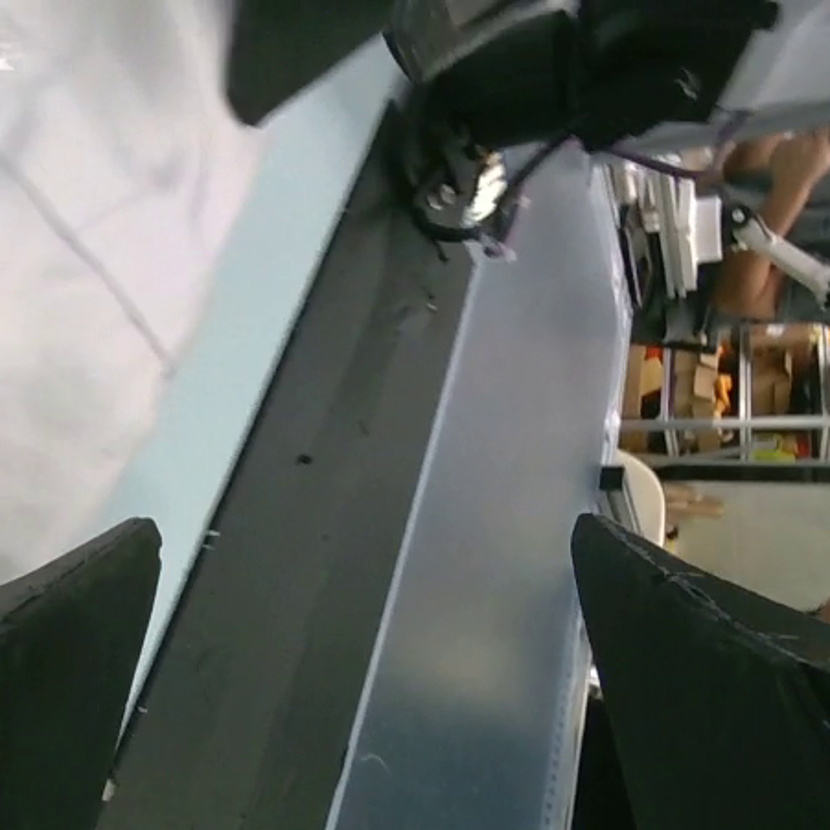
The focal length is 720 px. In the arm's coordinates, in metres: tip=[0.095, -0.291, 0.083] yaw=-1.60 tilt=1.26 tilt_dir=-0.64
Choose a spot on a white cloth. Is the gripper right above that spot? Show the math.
White cloth: at (15, 179)
Where the gripper would land: (106, 508)
Offset right in the image: about -0.027 m
Offset up in the image: about 0.077 m
Image right, in the arm's axes = (cos(yaw), sin(yaw)) = (cos(-1.60), sin(-1.60)) = (-0.029, -1.000)
Image up, in the arm's axes = (-sin(yaw), cos(yaw)) = (1.000, -0.029)
Move = offset right * image right + offset up * image up = -0.027 * (-0.029, -1.000) + 0.077 * (1.000, -0.029) = (0.078, 0.025) m
Goal = tip + move = (0.095, -0.291) + (0.078, 0.025) = (0.173, -0.266) m
Distance to move = sqrt(0.078^2 + 0.025^2) = 0.082 m
Lined up (within 0.02 m)? 0.082 >= 0.02, so no
